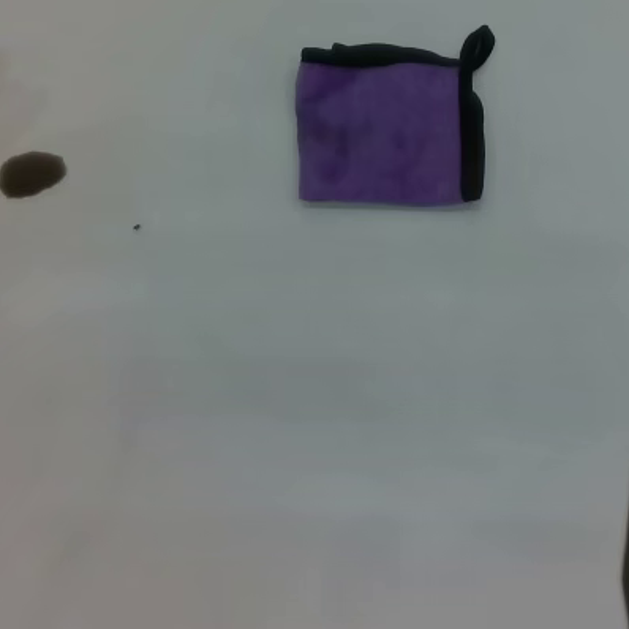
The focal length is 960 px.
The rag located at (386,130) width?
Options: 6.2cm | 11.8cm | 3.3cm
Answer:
11.8cm
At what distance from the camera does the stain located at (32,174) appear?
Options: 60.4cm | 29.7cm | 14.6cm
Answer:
60.4cm
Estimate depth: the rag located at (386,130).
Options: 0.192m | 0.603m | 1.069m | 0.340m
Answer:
0.603m
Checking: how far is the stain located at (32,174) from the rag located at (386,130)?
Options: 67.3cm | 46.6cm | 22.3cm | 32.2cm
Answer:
22.3cm
